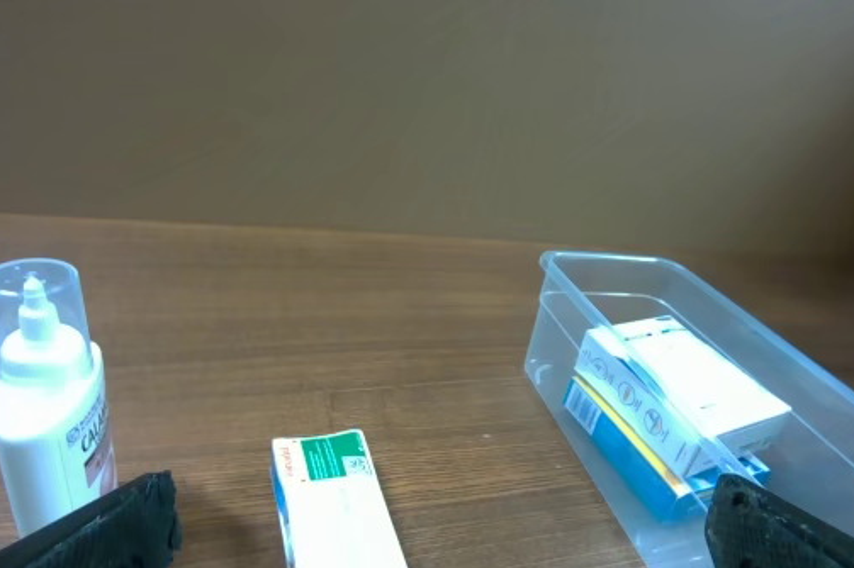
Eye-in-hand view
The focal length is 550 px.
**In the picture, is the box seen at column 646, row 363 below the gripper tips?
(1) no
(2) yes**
(1)

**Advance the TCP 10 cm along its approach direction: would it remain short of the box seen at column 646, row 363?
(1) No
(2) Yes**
(2)

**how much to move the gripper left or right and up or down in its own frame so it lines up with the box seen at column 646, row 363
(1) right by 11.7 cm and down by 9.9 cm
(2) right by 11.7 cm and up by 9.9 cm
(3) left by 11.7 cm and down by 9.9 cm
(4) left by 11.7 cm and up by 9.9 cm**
(1)

